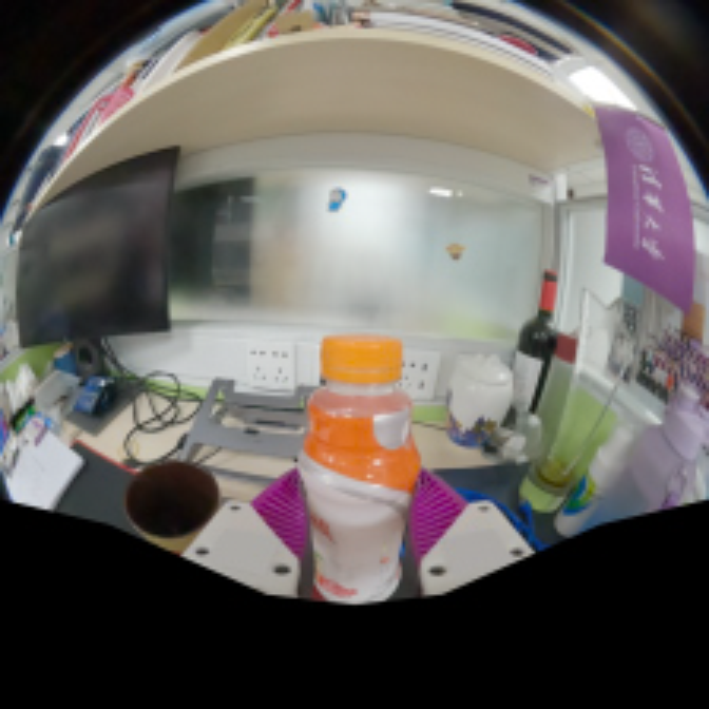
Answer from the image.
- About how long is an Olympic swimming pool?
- 50 metres
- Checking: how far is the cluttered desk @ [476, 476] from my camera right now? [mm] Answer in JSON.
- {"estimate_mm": 336}
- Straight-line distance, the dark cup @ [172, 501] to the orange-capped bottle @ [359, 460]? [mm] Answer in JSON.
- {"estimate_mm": 218}
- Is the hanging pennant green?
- No, it's purple.
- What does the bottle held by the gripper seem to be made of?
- plastic
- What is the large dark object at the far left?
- a monitor
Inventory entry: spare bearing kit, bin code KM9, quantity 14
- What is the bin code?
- KM9
